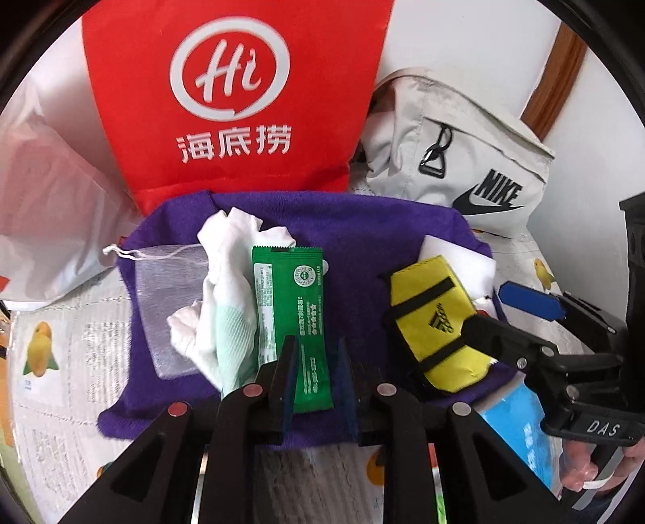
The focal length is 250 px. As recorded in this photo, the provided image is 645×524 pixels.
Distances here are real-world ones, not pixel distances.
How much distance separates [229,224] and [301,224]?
0.089 m

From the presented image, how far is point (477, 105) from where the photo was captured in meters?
0.186

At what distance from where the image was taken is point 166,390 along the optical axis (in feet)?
0.440

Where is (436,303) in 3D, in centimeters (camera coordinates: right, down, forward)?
(9.4, 1.9, 18.2)

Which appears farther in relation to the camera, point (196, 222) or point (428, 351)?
point (196, 222)

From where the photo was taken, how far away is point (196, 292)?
0.585 ft

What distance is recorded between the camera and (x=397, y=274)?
188 mm

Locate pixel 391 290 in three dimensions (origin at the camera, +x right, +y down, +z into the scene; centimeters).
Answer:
(5.7, 0.8, 18.9)

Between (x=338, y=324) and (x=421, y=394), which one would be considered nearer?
(x=421, y=394)

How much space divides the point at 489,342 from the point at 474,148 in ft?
0.762

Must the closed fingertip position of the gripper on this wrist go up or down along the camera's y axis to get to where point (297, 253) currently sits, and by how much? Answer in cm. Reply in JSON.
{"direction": "up", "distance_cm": 5.5}

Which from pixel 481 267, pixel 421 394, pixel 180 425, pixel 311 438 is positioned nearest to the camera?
pixel 180 425

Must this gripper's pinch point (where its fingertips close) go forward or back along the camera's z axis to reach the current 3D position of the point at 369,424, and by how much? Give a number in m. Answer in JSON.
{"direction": "back", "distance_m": 0.064}

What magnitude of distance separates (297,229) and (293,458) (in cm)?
20.6

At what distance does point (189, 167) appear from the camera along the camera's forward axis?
181 millimetres

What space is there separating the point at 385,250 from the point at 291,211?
103 millimetres

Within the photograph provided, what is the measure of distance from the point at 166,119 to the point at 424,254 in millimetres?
252

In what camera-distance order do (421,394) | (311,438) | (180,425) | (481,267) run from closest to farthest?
(180,425) < (311,438) < (421,394) < (481,267)

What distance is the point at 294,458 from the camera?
149mm

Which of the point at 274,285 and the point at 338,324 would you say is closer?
the point at 274,285

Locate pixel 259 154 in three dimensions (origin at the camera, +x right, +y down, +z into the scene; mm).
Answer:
(-51, -107, 189)

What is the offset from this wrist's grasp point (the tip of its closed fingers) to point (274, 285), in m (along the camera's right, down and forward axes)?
(-0.032, -0.031, 0.047)

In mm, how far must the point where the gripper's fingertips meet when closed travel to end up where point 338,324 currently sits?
74

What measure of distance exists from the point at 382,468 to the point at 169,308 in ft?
0.676

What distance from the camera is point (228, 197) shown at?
212 millimetres

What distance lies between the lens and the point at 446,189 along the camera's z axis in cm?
24.4

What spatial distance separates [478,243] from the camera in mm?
239
